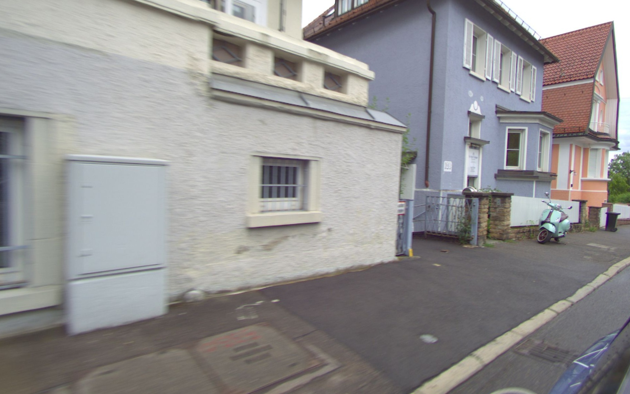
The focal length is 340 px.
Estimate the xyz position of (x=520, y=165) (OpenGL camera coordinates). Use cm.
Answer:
(824, 123, -1384)

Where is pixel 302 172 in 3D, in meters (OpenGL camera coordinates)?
(-0.18, 0.34, -4.90)

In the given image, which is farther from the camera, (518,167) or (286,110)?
(518,167)

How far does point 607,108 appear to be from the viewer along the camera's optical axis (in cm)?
2537

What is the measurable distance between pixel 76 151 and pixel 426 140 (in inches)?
406

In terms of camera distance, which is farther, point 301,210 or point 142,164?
point 301,210

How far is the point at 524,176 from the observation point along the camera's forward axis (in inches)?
531

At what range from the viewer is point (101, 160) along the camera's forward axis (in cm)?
282

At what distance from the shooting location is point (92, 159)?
110 inches

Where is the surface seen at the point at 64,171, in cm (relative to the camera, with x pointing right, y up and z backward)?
(-209, 20, -282)

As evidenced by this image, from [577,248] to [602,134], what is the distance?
1698 cm

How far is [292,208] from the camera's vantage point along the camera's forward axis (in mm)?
4671

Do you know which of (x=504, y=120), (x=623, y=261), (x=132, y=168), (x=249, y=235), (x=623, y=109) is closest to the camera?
(x=132, y=168)

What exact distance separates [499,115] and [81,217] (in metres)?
14.4

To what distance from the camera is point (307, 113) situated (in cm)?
461

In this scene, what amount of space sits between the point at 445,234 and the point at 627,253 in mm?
5105

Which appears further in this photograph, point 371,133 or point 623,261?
point 623,261

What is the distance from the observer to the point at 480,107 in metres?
12.3

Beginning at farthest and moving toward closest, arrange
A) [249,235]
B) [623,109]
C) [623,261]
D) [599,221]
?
1. [623,109]
2. [599,221]
3. [623,261]
4. [249,235]

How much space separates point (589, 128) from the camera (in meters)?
19.7

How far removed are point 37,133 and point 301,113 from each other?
112 inches

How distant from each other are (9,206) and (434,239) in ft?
28.5

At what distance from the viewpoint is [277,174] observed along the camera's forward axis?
4588mm
